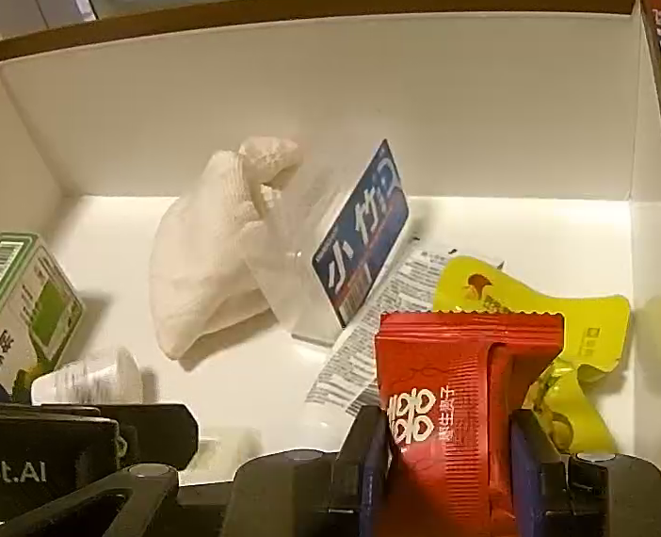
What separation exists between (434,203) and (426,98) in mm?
61

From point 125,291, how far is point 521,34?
23.3cm

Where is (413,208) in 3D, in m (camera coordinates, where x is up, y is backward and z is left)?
(0.030, -0.348, -0.041)

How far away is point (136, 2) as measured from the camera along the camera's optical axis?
15.96 inches

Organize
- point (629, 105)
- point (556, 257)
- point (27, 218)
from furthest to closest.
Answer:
point (27, 218) → point (556, 257) → point (629, 105)

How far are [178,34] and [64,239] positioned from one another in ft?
0.503

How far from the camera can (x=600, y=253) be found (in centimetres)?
30.2

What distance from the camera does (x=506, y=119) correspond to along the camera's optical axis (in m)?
0.301

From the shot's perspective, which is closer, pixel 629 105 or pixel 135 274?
pixel 629 105

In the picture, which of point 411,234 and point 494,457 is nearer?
point 494,457

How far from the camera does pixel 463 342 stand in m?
0.142

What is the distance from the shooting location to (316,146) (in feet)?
1.125

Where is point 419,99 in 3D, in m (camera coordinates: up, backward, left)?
(0.075, -0.306, -0.039)

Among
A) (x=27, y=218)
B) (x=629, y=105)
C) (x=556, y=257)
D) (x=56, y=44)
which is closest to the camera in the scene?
(x=629, y=105)

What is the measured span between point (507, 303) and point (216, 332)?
0.442ft

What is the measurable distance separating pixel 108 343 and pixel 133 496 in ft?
0.871

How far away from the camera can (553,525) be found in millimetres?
89

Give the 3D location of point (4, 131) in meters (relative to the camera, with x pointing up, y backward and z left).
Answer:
(0.077, -0.373, 0.192)

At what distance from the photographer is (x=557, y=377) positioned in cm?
24.7

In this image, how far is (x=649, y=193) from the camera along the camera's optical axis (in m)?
0.235

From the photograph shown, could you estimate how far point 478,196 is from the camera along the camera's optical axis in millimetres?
341

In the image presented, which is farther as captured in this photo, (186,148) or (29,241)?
(186,148)

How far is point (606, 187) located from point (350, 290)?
0.132 m
